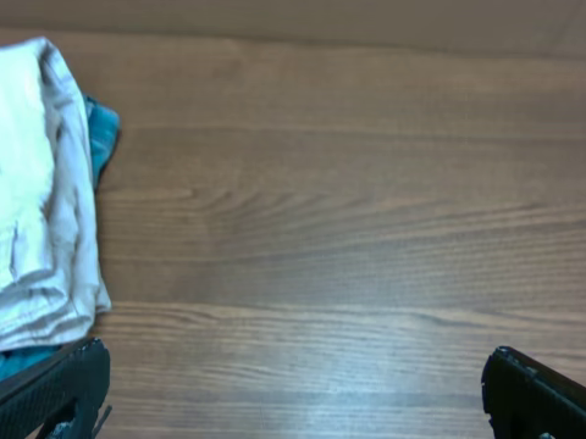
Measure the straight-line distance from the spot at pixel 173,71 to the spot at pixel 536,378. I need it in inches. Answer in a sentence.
A straight line from the spot at pixel 173,71 to the spot at pixel 536,378 would be 20.5 inches long.
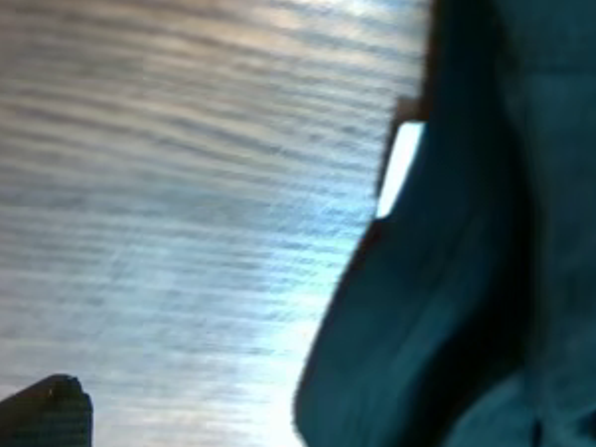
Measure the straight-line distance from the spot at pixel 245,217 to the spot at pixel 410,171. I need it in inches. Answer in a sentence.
A straight line from the spot at pixel 245,217 to the spot at pixel 410,171 would be 1.6 inches long.
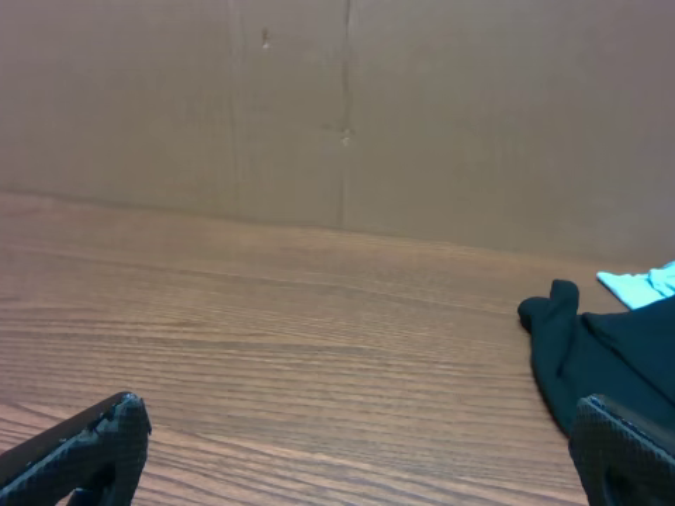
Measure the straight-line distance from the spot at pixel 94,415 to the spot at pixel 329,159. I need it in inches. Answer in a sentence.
A straight line from the spot at pixel 94,415 to the spot at pixel 329,159 would be 21.6 inches long.
